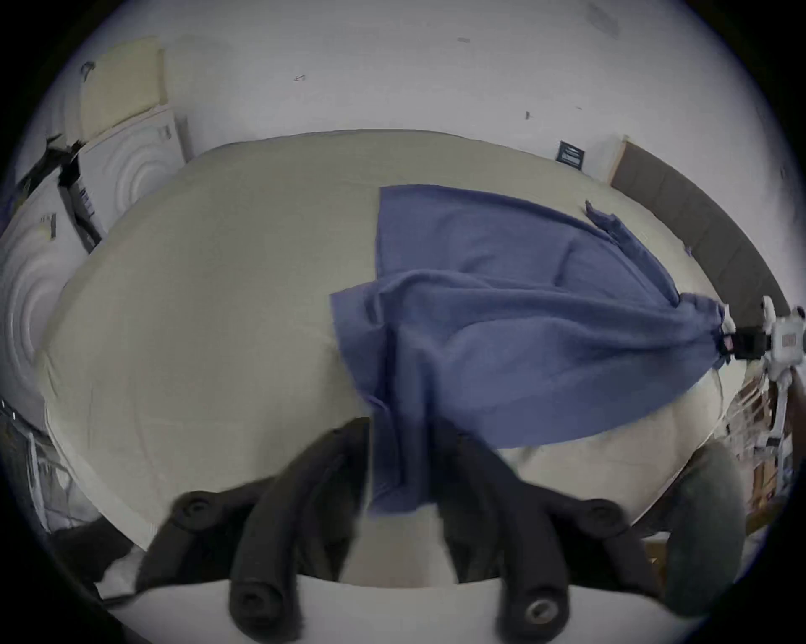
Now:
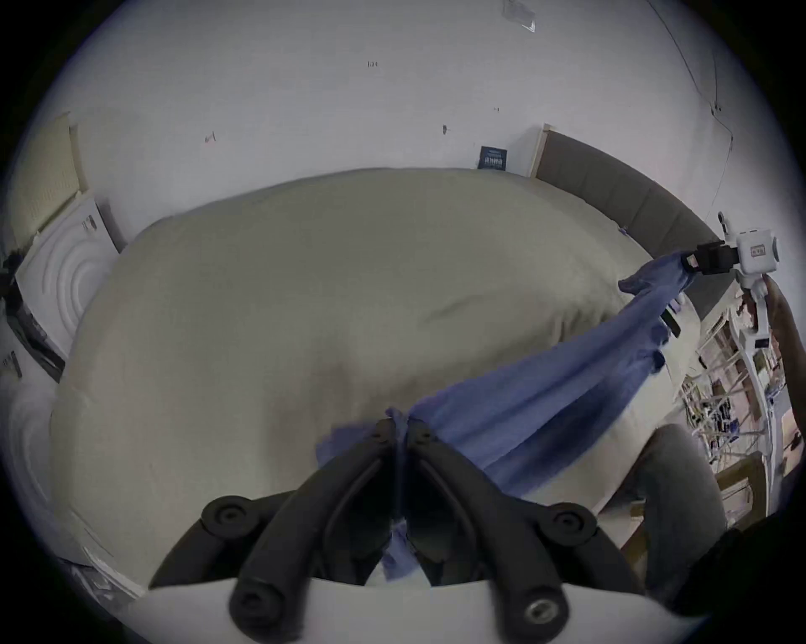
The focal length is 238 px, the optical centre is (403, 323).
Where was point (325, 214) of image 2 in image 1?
[403, 150]
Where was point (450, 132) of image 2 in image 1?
[532, 119]
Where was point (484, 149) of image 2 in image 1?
[563, 144]
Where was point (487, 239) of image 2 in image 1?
[560, 201]
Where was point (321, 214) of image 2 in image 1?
[400, 149]
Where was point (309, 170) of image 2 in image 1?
[391, 125]
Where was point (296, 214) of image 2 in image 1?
[375, 146]
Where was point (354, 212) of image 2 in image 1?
[433, 153]
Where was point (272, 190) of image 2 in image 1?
[352, 133]
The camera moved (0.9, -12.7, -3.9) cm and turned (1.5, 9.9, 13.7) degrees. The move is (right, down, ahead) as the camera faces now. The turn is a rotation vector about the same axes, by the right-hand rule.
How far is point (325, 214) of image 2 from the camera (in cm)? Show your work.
Same point in image 1: (403, 150)
Lens distortion: too large to triangulate
Estimated depth ≈ 51.4 cm
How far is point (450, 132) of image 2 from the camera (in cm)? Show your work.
Same point in image 1: (532, 119)
Lens distortion: too large to triangulate
Estimated depth ≈ 83.1 cm
